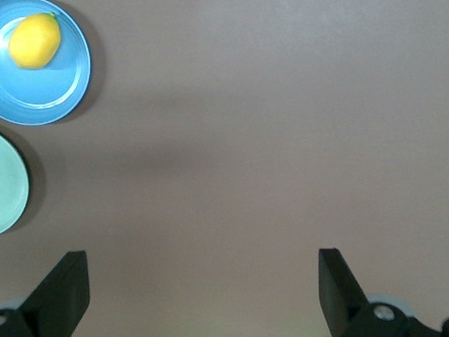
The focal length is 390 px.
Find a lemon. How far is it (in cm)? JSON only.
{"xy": [35, 40], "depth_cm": 56.6}
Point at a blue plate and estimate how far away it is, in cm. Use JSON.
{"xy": [30, 97], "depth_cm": 63.1}
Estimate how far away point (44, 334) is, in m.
0.114
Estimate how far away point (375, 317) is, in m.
0.103
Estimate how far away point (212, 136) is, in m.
0.642
